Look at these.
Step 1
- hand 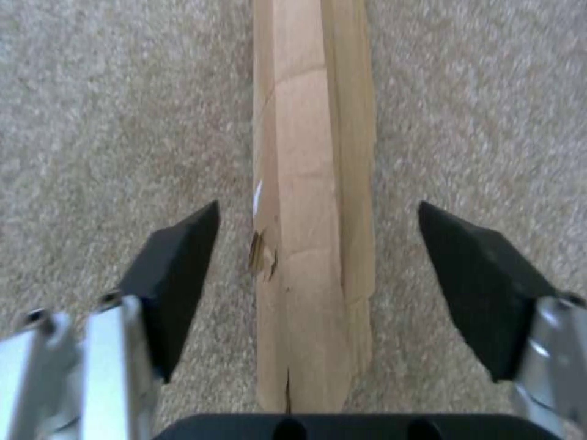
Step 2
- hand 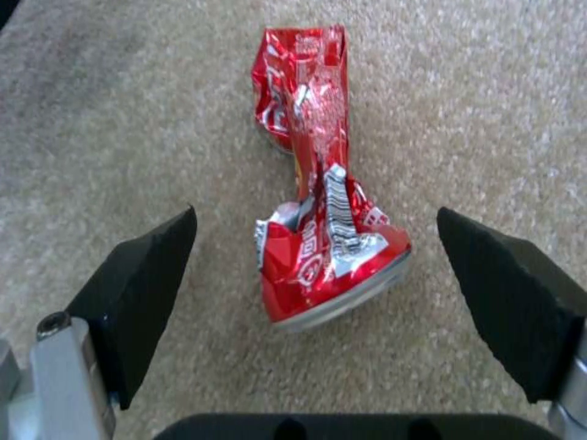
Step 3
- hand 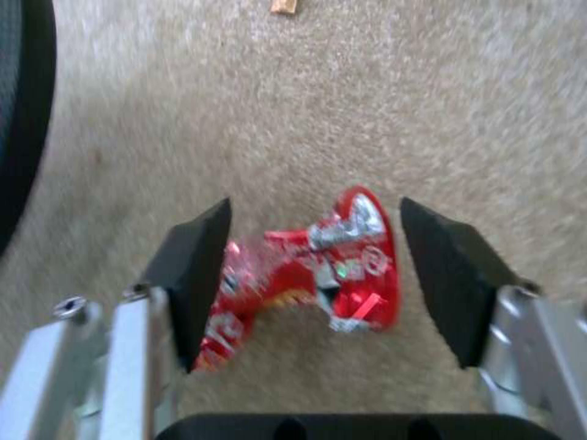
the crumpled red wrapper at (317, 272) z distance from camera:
13.7 cm
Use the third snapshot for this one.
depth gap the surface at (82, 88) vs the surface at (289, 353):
11.3 cm
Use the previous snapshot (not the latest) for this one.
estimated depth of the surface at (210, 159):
16.4 cm
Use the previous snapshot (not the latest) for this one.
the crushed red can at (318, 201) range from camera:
11.1 cm
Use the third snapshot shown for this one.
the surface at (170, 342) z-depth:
7.6 cm
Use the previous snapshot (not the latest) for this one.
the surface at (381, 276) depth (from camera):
9.7 cm
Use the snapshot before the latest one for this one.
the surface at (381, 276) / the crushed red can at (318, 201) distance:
3.0 cm
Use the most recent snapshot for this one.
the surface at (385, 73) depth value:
21.2 cm
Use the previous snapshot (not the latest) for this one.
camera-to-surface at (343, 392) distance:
12.0 cm
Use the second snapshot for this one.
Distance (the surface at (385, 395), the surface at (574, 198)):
11.0 cm
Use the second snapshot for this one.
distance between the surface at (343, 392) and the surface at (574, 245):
11.1 cm
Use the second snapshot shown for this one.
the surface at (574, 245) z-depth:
12.7 cm
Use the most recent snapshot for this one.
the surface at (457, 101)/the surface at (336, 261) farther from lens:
The surface at (457, 101)
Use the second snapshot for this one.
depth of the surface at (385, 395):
11.7 cm
